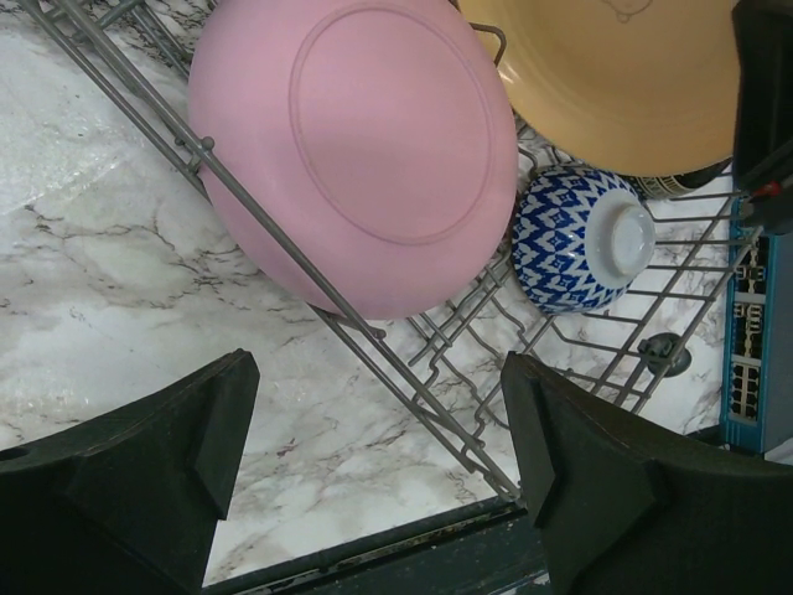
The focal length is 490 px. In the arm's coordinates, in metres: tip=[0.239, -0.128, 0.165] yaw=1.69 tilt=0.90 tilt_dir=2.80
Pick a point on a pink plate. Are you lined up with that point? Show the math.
Pink plate: pixel (356, 114)
Going straight down, the gripper lands at: (261, 313)
Offset right in the picture ≈ 0.034 m
Offset up in the picture ≈ 0.102 m
Picture right, in the arm's axes = (cos(yaw), sin(yaw)) = (cos(1.69), sin(1.69)) = (-0.119, 0.993)
Picture up, in the arm's axes = (-sin(yaw), cos(yaw)) = (-0.993, -0.119)
Move = offset right × picture right + offset up × picture up = 0.034 × (-0.119, 0.993) + 0.102 × (-0.993, -0.119) = (-0.105, 0.022) m
Target = tip + move = (0.239, -0.128) + (-0.105, 0.022) = (0.134, -0.106) m
Length of the move = √((-0.105)² + 0.022²) = 0.107 m
Lined up (within 0.02 m)? 0.107 ≥ 0.02, so no
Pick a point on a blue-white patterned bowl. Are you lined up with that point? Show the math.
Blue-white patterned bowl: pixel (585, 229)
Going straight down, the gripper lands at: (261, 313)
Offset right in the picture ≈ 0.199 m
Offset up in the picture ≈ 0.050 m
Picture right, in the arm's axes = (cos(yaw), sin(yaw)) = (cos(1.69), sin(1.69)) = (-0.119, 0.993)
Picture up, in the arm's axes = (-sin(yaw), cos(yaw)) = (-0.993, -0.119)
Move = offset right × picture right + offset up × picture up = 0.199 × (-0.119, 0.993) + 0.050 × (-0.993, -0.119) = (-0.073, 0.192) m
Target = tip + move = (0.239, -0.128) + (-0.073, 0.192) = (0.166, 0.064) m
Length of the move = √((-0.073)² + 0.192²) = 0.205 m
Lined up (within 0.02 m)? 0.205 ≥ 0.02, so no
